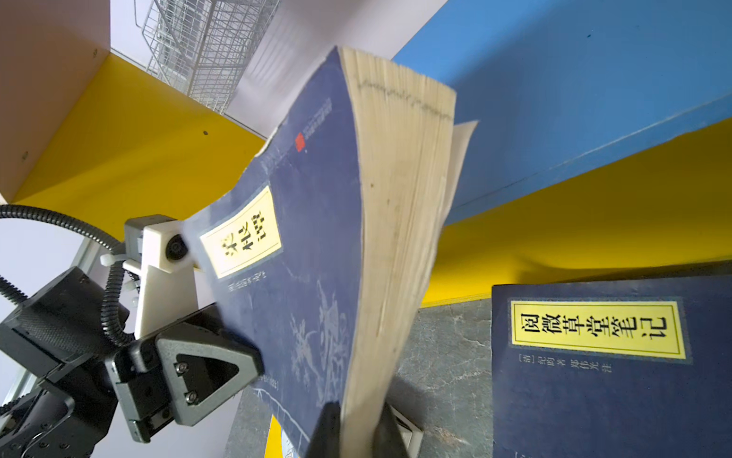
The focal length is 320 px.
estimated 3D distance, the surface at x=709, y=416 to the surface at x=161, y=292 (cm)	33.1
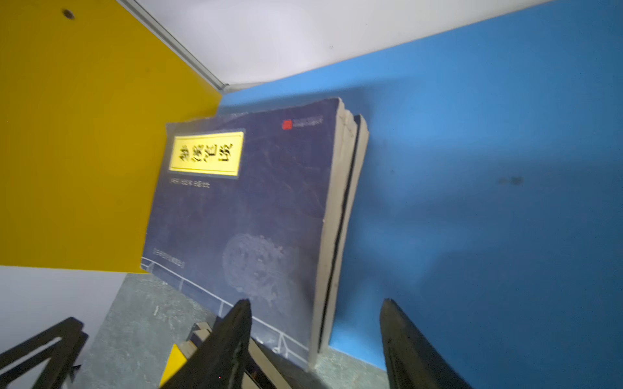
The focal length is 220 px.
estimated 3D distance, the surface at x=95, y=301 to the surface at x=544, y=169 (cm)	76.7
